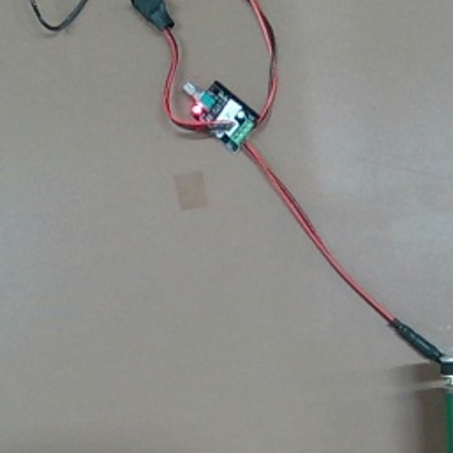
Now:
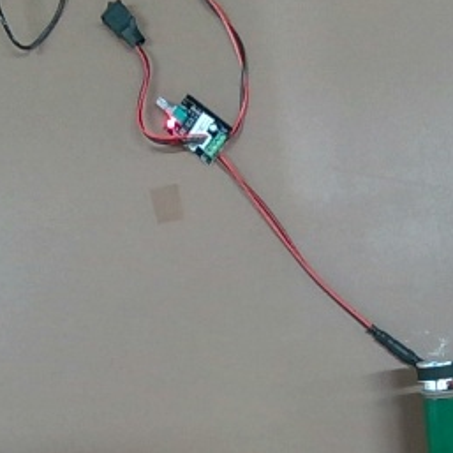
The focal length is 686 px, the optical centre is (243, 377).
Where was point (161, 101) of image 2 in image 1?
[188, 86]
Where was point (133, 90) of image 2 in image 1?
[160, 75]
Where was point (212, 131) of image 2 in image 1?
[239, 118]
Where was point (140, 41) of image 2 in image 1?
[169, 25]
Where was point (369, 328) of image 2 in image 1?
[391, 322]
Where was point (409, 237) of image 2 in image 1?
[435, 230]
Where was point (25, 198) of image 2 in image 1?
[48, 180]
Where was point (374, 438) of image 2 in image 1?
[393, 432]
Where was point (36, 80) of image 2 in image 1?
[62, 61]
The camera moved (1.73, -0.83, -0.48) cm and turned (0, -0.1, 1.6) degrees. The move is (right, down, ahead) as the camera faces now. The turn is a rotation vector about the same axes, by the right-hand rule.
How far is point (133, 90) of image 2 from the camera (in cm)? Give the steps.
Same point in image 1: (160, 75)
Lens distortion: small
Corrected for the turn = (160, 75) rotated by (0, 0.1, -1.6) degrees = (153, 77)
Disparity in x = 153 - 133 = 20 px
Pixels from centre = 153 - 243 = -90 px
Depth = (focal length * move right - pixels from centre * move ahead) / disparity = (686 * 1.73 - (-90) * (-0.48)) / 20 = (1186.78 - 43.2) / 20 = 1143.58 / 20 = 57.2 cm
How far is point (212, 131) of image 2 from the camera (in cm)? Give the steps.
Same point in image 1: (239, 118)
Lens distortion: small
Corrected for the turn = (239, 118) rotated by (0, 0.1, -1.6) degrees = (233, 118)
Disparity in x = 233 - 212 = 21 px
Pixels from centre = 233 - 243 = -10 px
Depth = (focal length * move right - pixels from centre * move ahead) / disparity = (686 * 1.73 - (-10) * (-0.48)) / 21 = (1186.78 - 4.8) / 21 = 1181.98 / 21 = 56.3 cm
